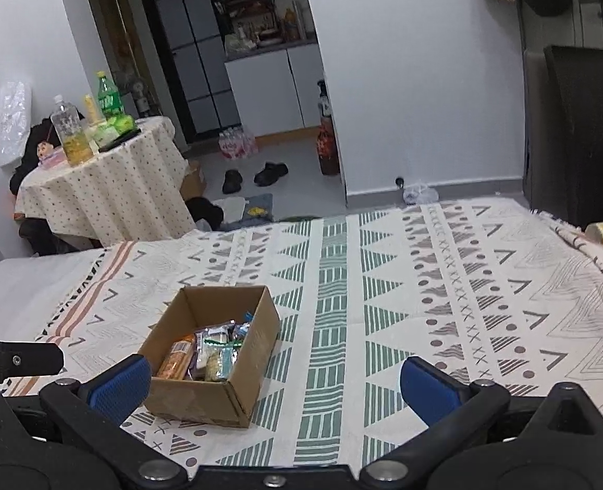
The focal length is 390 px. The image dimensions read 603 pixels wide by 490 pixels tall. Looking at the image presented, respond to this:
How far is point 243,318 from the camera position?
24.44 inches

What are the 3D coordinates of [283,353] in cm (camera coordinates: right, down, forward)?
(-2.7, 16.7, 58.6)

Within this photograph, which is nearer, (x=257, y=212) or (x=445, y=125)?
(x=445, y=125)

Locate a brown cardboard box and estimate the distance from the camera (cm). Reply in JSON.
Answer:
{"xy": [206, 403], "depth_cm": 44.3}

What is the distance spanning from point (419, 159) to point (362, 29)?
65.2 centimetres

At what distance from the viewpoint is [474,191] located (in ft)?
5.822

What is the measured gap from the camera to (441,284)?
25.27 inches

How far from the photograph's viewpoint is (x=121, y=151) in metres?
1.048

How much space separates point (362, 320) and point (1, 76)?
2137mm

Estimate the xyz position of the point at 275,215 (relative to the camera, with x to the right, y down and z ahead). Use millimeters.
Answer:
(-134, -153, 2013)

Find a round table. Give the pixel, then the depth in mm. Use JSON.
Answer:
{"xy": [106, 181], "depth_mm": 1048}

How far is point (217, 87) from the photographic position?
329.4cm

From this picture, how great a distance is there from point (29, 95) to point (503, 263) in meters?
2.202

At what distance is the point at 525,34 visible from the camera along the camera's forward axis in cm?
132.5

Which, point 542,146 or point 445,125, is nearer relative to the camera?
point 542,146

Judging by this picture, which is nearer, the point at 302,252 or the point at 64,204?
the point at 302,252

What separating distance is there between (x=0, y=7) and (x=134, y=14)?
1832 millimetres

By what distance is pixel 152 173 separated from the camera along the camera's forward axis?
1.170m

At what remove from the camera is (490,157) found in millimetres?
1693
